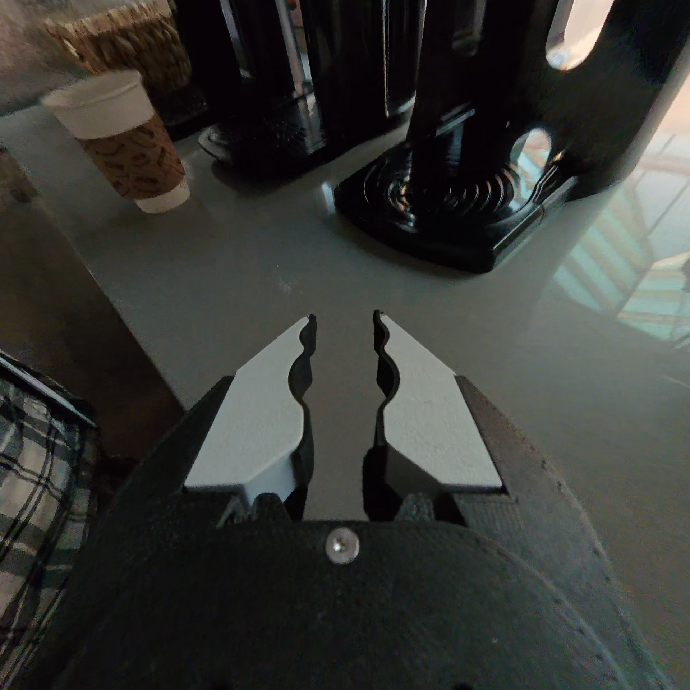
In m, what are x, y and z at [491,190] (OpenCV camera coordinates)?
(0.130, -0.137, 0.257)

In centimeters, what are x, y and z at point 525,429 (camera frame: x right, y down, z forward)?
(10.1, 4.7, 16.2)

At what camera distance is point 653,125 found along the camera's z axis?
237 mm

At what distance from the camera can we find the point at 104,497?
0.25 metres

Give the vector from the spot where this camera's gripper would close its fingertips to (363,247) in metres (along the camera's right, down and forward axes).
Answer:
(0.017, -0.075, 0.113)

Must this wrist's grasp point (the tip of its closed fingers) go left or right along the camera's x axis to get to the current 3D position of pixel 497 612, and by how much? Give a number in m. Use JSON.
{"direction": "right", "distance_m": 0.022}

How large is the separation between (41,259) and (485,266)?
325.8cm

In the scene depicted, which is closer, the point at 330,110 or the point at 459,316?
the point at 459,316

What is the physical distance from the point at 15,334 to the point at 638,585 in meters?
2.77

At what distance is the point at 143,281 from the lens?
0.28 m

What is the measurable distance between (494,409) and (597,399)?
5.24 inches

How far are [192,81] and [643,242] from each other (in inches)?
29.74

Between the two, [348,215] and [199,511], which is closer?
[199,511]

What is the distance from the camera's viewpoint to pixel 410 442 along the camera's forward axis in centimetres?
7.2

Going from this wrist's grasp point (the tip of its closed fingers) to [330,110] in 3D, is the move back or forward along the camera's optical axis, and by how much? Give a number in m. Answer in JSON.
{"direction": "forward", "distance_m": 0.205}

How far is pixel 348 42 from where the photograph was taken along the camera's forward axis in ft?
1.03

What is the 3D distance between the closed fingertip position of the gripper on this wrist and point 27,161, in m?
0.70

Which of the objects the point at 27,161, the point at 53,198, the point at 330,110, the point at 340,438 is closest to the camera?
the point at 340,438

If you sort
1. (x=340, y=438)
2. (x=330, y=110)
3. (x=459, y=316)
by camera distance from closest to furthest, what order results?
(x=340, y=438) < (x=459, y=316) < (x=330, y=110)

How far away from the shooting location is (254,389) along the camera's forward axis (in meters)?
0.09

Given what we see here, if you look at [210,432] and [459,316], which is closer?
[210,432]

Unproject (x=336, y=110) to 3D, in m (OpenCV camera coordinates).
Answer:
(-0.010, -0.290, 0.358)

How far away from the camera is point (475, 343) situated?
7.72 inches

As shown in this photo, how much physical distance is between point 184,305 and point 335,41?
12.82 inches

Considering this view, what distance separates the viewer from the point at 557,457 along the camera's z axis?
0.500 ft

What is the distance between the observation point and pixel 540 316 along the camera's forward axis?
0.20 m
